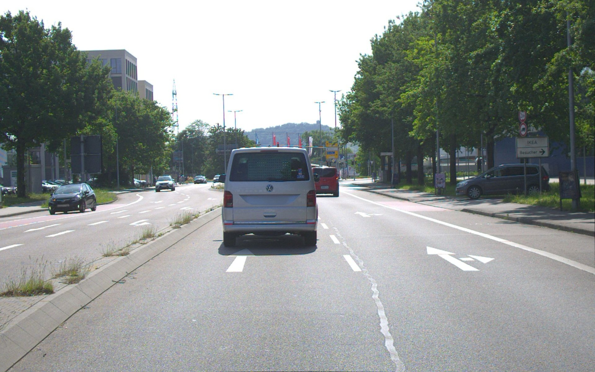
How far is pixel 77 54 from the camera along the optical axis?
78.3 meters

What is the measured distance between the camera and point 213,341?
933 centimetres

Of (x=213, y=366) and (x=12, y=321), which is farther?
(x=12, y=321)

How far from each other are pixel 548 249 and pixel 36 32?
62087mm

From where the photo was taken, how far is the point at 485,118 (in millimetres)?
69754

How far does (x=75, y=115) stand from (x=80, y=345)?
7088 cm

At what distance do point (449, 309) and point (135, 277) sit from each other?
506cm

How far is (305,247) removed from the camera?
2018 cm

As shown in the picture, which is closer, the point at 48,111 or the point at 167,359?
the point at 167,359

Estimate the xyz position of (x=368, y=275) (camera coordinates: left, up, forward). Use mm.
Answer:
(-1027, -1292, 14837)

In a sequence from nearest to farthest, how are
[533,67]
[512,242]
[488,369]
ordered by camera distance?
[488,369], [512,242], [533,67]

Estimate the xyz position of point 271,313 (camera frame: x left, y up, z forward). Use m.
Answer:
(0.25, -1.35, 10.99)

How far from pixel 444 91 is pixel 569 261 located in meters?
45.0

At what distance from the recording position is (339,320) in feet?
34.5

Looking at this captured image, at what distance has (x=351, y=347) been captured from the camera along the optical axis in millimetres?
8990

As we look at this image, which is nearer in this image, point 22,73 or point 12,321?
point 12,321

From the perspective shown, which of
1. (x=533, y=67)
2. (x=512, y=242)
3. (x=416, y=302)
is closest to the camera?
(x=416, y=302)

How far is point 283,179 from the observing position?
19600mm

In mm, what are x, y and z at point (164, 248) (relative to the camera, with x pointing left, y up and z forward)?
(2365, -1183, 19097)

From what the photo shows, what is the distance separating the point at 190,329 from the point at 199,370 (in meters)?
1.90

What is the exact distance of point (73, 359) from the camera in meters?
8.37

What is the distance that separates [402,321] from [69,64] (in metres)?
71.3

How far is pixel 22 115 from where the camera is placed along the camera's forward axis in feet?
241
